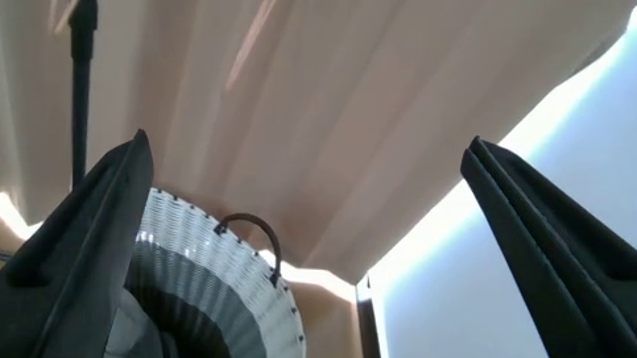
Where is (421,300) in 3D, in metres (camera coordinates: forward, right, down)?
(1.079, 0.249, 0.299)

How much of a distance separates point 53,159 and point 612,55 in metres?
1.16

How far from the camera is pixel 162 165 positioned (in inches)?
38.63

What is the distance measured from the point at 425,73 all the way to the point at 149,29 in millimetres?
537

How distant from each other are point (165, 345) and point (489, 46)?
37.19 inches

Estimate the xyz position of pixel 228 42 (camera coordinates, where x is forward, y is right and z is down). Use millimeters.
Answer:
(771, -166, -251)

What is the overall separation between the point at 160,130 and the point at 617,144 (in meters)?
0.86

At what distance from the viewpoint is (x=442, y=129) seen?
3.272 feet

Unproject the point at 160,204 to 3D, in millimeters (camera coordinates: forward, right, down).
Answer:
(772, -294, 48)

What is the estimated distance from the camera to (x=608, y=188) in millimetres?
741

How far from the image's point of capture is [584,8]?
2.601ft

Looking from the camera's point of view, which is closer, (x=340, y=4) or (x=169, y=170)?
(x=340, y=4)

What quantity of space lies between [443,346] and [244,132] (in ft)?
2.14

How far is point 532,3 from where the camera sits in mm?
773

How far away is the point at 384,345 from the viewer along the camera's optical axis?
1164 millimetres

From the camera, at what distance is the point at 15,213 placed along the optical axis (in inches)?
39.14

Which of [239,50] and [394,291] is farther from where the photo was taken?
[394,291]

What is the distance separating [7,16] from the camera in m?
0.67

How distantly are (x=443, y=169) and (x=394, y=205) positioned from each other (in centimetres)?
18.0

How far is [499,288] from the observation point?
88.5cm

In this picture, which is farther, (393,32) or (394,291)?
(394,291)
